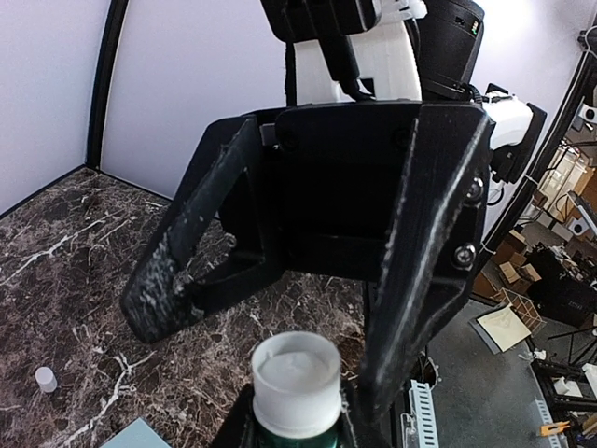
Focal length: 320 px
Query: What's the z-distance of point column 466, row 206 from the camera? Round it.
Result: Approx. 4 in.
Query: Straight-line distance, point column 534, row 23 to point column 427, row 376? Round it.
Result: Approx. 29 in.
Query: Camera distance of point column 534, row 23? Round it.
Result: Approx. 17 in.
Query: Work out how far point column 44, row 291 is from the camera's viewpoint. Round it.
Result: Approx. 14 in.
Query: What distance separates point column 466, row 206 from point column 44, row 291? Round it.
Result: Approx. 20 in.
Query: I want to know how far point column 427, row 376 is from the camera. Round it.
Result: Approx. 19 in.
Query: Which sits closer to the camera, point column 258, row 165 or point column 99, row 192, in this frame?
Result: Point column 258, row 165.
